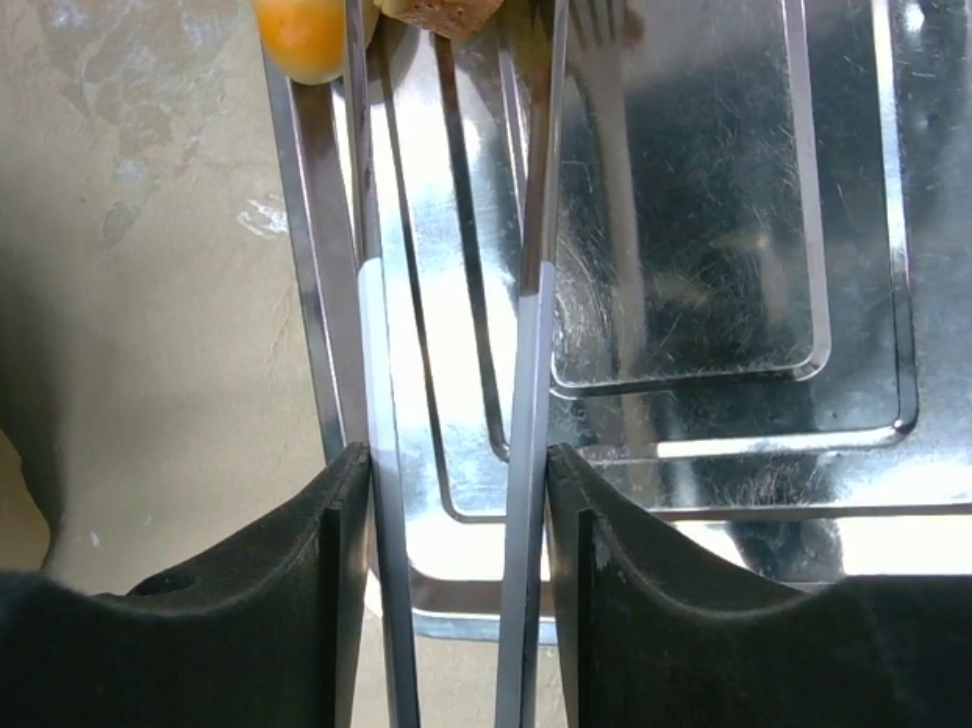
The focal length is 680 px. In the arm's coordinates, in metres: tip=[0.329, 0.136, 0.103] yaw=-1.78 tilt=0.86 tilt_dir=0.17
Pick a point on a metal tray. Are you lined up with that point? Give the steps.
Metal tray: at (830, 344)
Going straight down, the gripper lands at: (564, 403)
Gap right in the picture ≈ 0.080 m
Gap up in the picture ≈ 0.021 m
Picture right, in the arm's axes = (cos(yaw), sin(yaw)) = (cos(-1.78), sin(-1.78)) = (-0.208, -0.978)
Picture up, in the arm's axes = (-sin(yaw), cos(yaw)) = (0.978, -0.208)
Move = gap right × picture right + gap up × picture up = 0.080 × (-0.208, -0.978) + 0.021 × (0.978, -0.208) = (0.004, -0.083) m
Goal = tip + move = (0.329, 0.136) + (0.004, -0.083) = (0.333, 0.053) m
Length of the move = √(0.004² + (-0.083)²) = 0.083 m
Lined up (within 0.02 m)? 0.083 ≥ 0.02, so no
